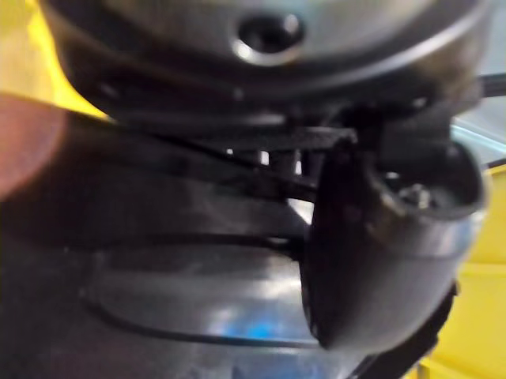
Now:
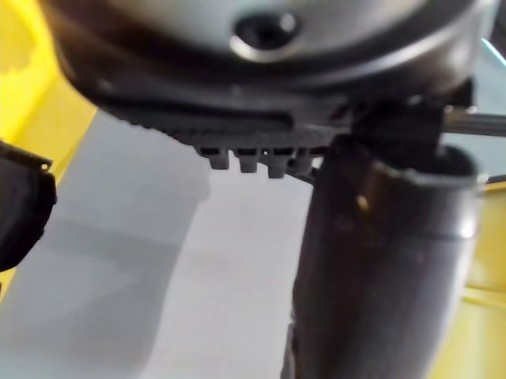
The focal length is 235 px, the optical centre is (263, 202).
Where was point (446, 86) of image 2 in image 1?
on the gripper
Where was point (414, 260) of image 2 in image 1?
moved
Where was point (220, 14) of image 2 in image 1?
moved
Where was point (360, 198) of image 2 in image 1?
on the gripper
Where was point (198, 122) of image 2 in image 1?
on the gripper
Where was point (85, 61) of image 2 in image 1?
on the gripper
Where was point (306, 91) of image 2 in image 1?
on the gripper
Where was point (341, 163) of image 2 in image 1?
on the gripper
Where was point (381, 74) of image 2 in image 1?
on the gripper
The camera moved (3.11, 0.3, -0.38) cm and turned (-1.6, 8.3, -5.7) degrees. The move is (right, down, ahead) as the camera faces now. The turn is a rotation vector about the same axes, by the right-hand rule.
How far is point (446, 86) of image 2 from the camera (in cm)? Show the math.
Same point in image 1: it moves with the camera, so can't triangulate
Estimated depth ≈ 4.8 cm
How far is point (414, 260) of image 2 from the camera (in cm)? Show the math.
Same point in image 1: it moved, so can't triangulate
Estimated depth ≈ 4.8 cm
